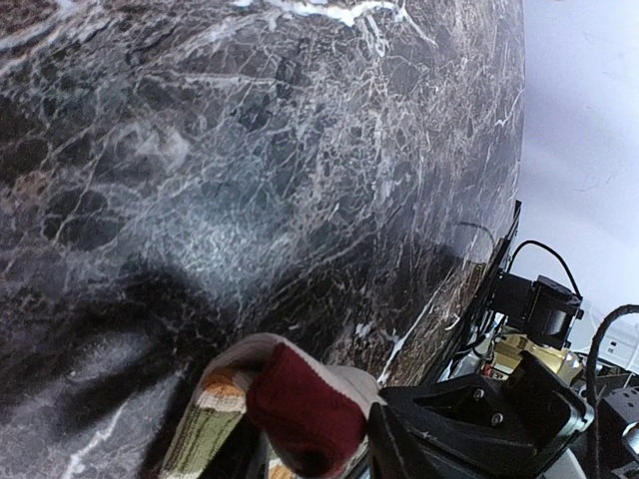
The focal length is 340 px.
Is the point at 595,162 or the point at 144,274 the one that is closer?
the point at 144,274

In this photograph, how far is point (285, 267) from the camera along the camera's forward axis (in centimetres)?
12.6

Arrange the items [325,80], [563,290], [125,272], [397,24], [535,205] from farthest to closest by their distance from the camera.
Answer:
[535,205]
[563,290]
[397,24]
[325,80]
[125,272]

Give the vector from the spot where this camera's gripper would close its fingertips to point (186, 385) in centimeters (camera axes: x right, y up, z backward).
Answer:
(-4.5, 0.5, -1.2)

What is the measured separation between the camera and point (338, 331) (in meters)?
0.170

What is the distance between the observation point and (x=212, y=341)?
109 mm

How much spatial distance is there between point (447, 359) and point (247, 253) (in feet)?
1.284

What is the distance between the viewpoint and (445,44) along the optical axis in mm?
178

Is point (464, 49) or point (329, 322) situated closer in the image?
point (329, 322)

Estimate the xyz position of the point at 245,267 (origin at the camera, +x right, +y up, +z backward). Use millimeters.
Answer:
(-22, -9, -111)

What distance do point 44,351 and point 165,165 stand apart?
0.192 ft

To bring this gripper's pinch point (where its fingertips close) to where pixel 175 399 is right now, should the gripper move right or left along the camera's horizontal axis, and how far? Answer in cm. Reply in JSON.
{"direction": "left", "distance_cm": 4.9}

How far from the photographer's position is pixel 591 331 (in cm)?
33.5

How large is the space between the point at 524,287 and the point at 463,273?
180 mm

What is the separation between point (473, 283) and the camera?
394 mm

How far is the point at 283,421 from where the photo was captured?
0.071m

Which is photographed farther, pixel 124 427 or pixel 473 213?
pixel 473 213

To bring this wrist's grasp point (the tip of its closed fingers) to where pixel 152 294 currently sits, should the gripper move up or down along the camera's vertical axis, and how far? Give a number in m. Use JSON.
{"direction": "up", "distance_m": 0.039}

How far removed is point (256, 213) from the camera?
109mm

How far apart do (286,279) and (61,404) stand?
0.089 meters

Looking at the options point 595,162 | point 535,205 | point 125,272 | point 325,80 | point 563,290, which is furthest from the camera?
point 535,205

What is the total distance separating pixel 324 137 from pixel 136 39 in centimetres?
7.5

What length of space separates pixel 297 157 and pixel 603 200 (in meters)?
0.631

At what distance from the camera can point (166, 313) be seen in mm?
93

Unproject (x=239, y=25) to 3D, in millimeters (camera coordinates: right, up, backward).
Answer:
(-20, 61, -83)

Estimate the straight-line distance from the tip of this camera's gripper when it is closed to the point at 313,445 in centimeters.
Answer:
2.4

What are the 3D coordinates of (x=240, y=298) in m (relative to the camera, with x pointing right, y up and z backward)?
(-0.024, -0.020, -0.113)
